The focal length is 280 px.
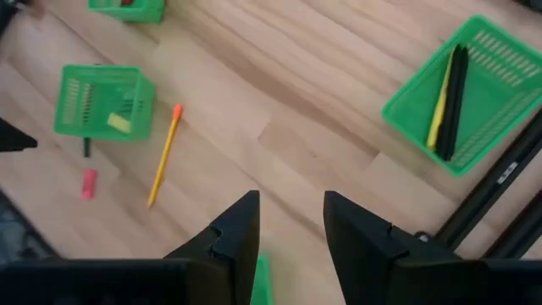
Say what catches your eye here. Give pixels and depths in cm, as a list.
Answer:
- pen bin (466, 85): 34.9 cm

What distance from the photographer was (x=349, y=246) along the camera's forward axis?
0.265 feet

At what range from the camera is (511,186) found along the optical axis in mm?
331

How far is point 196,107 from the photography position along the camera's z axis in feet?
1.460

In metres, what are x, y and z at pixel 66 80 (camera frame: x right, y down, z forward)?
(-0.332, -0.123, 0.450)

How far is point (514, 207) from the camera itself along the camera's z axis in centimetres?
32.8

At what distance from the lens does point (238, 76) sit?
1.414 feet

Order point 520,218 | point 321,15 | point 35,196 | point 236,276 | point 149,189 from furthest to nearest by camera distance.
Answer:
1. point 35,196
2. point 149,189
3. point 321,15
4. point 520,218
5. point 236,276

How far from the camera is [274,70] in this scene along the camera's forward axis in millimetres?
417

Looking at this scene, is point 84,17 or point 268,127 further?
point 84,17

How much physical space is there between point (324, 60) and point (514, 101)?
0.237 metres

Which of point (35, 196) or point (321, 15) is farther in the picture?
point (35, 196)

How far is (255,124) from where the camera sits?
0.419 m

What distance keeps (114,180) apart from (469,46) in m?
0.560

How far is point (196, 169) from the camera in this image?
0.437 metres

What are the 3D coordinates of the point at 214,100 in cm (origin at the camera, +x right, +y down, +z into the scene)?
(-8.4, -8.6, 43.8)

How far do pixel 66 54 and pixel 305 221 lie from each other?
54.0cm

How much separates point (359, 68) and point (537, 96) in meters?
0.195
